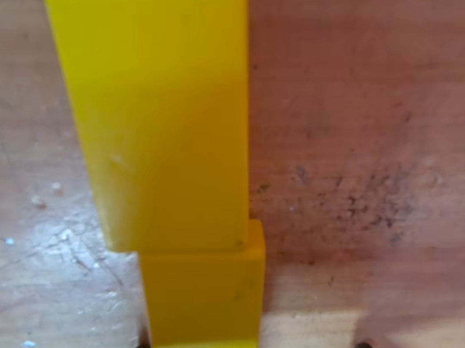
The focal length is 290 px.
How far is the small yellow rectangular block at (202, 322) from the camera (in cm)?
7.3
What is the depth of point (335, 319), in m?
0.097
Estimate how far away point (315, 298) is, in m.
0.092
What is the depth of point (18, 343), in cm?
9.2
